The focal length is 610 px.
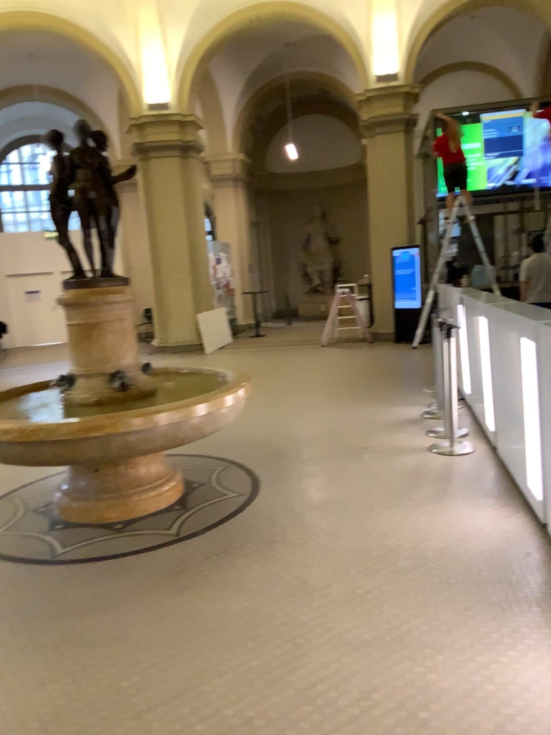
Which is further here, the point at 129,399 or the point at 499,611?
the point at 129,399

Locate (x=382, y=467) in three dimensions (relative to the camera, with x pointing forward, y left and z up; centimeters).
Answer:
(451, -78, -76)

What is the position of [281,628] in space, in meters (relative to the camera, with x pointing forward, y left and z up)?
(2.59, -0.02, -1.12)

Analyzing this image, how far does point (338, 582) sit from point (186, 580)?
769mm

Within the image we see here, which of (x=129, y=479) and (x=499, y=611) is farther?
(x=129, y=479)

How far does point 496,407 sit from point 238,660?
8.10ft

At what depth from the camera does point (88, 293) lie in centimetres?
396

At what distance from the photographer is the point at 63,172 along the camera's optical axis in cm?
400

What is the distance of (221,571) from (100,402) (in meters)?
1.51

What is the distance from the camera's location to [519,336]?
3.44 m

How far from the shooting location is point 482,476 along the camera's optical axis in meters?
4.16

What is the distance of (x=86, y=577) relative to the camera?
319cm

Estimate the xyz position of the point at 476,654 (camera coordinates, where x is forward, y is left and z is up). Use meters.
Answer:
(2.33, -0.77, -1.11)

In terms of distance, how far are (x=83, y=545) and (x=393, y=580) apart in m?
1.81

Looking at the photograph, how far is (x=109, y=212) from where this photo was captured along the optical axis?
4.10m

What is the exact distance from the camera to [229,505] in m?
4.00

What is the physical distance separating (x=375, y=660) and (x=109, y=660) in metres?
1.07

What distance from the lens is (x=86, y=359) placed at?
4.03 metres

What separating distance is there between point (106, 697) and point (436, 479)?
2.64m

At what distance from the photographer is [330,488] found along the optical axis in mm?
4180
